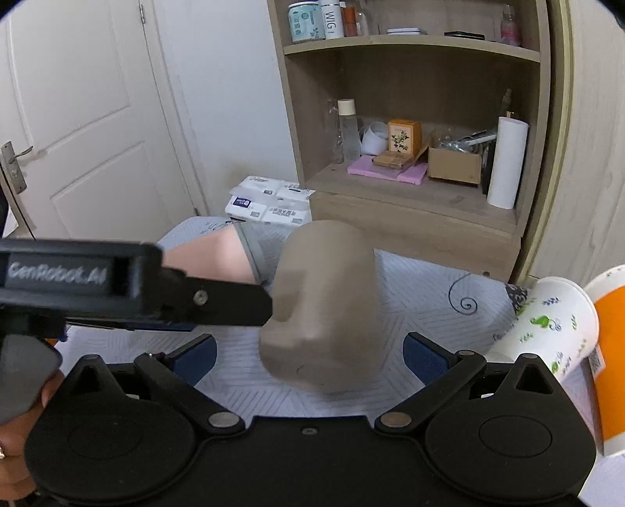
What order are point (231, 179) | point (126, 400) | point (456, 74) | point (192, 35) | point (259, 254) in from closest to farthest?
point (126, 400), point (259, 254), point (456, 74), point (192, 35), point (231, 179)

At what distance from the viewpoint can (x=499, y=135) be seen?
0.40 metres

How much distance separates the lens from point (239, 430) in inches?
2.10

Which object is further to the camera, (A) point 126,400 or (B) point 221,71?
(B) point 221,71

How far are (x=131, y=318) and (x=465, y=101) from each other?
2.516 feet

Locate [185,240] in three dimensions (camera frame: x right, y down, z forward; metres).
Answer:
(-0.165, -0.039, 0.358)

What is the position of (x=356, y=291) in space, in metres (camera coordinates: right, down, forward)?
(0.026, 0.012, 0.163)

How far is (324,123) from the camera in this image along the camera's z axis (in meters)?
0.63

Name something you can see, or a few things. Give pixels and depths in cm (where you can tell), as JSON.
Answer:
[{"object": "white floral paper cup", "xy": [547, 324], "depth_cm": 13.3}, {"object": "orange paper cup", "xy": [613, 363]}]

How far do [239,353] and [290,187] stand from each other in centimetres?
76.3

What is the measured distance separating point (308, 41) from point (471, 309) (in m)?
0.53

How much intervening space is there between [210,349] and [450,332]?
17.8cm

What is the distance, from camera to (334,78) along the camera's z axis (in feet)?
1.97

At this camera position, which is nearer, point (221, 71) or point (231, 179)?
point (221, 71)

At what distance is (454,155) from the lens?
51.7cm

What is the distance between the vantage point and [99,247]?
0.200 ft

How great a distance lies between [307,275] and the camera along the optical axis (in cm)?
16.8

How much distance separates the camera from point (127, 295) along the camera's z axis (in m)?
0.07
